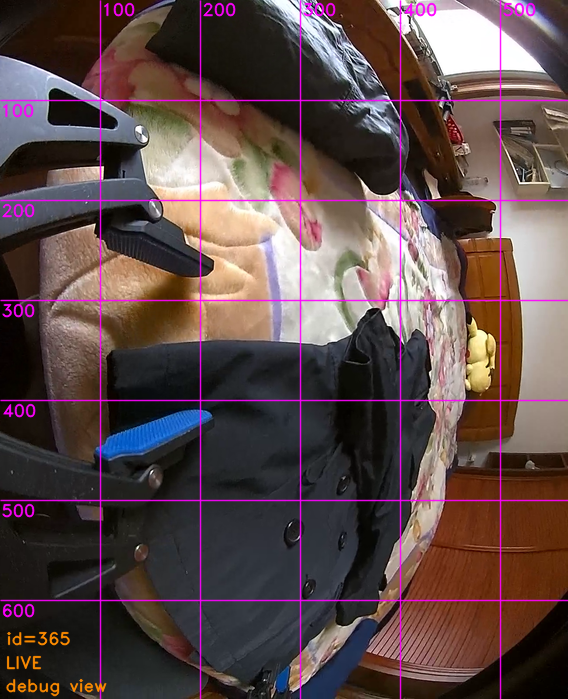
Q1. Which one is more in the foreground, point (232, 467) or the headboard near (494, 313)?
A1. point (232, 467)

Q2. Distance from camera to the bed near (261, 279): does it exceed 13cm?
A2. Yes

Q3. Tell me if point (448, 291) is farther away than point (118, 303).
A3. Yes

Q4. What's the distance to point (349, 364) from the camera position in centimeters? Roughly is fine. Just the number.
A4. 22

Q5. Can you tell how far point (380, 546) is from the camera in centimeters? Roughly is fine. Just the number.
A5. 30

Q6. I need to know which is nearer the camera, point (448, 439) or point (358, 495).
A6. point (358, 495)

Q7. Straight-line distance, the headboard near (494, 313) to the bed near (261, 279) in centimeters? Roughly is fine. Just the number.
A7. 186

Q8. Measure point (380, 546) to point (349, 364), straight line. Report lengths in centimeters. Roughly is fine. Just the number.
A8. 32

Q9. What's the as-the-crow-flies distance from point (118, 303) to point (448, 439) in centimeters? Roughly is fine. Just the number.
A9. 147

